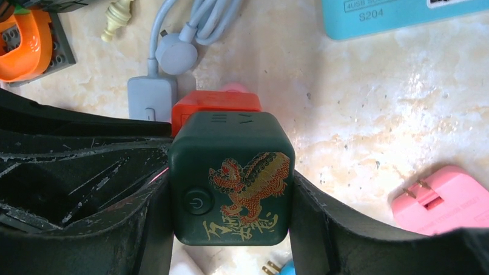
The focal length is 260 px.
- If this photo were rotated 180 degrees, which would then sit nearer the top edge, the dark green cube plug located at (230, 155) or the teal power strip located at (363, 11)?
- The dark green cube plug
- When the teal power strip located at (363, 11) is pulled away from the dark green cube plug located at (230, 155), which side of the teal power strip located at (363, 11) goes first, left or right?
- Right
- A person stands across from the camera looking straight at it. To that person, is the dark green cube plug located at (230, 155) on the left or right side of the teal power strip located at (363, 11)?
- Right
- If the teal power strip located at (363, 11) and the dark green cube plug located at (230, 155) were towed in a line straight toward the camera, would the dark green cube plug located at (230, 155) be in front?
- Yes
- Towing the dark green cube plug located at (230, 155) and the teal power strip located at (363, 11) away from the lens together, is the teal power strip located at (363, 11) the trailing one?
- No
